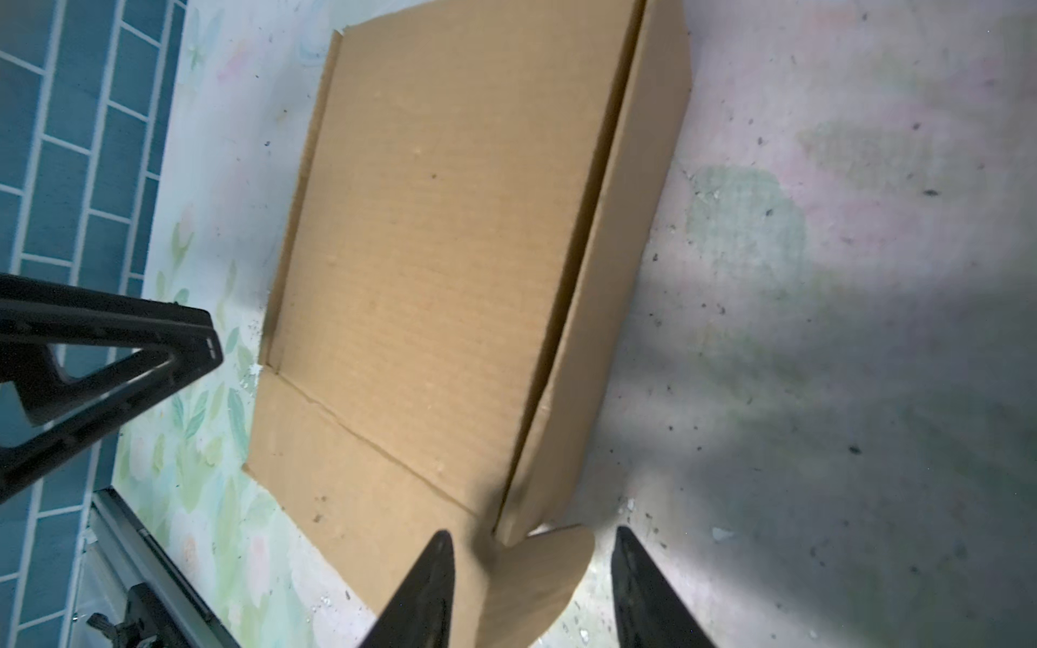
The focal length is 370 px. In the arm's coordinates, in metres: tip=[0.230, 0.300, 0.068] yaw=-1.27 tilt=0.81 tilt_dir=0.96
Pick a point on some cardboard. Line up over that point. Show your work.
Cardboard: at (498, 115)
Where the gripper would land: (601, 498)
Error right in the image ≈ -0.007 m
Error up in the image ≈ 0.116 m
Image right, in the arm's axes = (cos(yaw), sin(yaw)) = (cos(-1.27), sin(-1.27)) = (0.296, -0.955)
Image up, in the arm's axes = (-sin(yaw), cos(yaw)) = (0.955, 0.296)
Move = error right * image right + error up * image up = -0.007 * (0.296, -0.955) + 0.116 * (0.955, 0.296) = (0.109, 0.041) m
New position = tip + move = (0.230, 0.300) + (0.109, 0.041) = (0.339, 0.341) m
Length of the move = sqrt(0.109^2 + 0.041^2) = 0.116 m
Lined up before moving (within 0.02 m)? 0.116 >= 0.02, so no
